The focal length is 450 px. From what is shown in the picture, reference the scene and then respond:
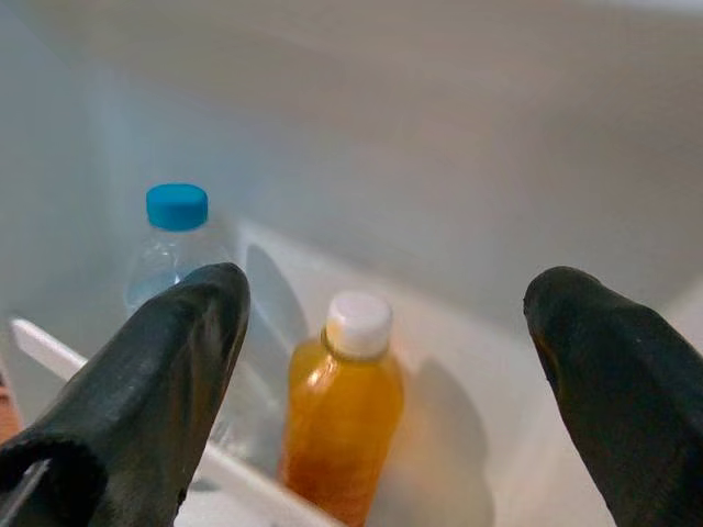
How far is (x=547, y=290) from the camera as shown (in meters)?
0.093

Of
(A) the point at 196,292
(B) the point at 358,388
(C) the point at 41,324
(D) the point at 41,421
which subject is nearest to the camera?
(D) the point at 41,421

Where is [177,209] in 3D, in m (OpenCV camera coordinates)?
(-0.079, -0.022, 0.199)

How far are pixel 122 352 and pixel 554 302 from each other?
0.260ft

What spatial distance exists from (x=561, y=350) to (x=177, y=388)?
0.070 meters

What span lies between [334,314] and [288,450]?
83mm

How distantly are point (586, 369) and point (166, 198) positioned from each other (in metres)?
0.183

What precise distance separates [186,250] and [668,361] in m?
0.196

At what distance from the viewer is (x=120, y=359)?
6.1cm

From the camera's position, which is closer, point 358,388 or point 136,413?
point 136,413

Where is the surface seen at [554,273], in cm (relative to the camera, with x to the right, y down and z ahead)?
(4.4, 0.3, 9.4)

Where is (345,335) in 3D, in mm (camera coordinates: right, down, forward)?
(-2, 32, 185)

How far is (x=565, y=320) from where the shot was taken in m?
0.085

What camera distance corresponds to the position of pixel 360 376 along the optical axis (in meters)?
0.191

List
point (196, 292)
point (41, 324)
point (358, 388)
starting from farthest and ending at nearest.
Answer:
1. point (41, 324)
2. point (358, 388)
3. point (196, 292)

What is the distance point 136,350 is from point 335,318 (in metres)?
0.128

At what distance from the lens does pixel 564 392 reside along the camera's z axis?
0.085 m

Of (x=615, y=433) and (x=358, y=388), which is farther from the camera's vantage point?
(x=358, y=388)

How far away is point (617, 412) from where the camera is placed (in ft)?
0.224

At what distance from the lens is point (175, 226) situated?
20.4 centimetres

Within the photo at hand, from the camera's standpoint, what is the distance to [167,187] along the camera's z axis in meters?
0.206

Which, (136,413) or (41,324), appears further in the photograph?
(41,324)

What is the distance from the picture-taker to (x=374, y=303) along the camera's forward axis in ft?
0.626
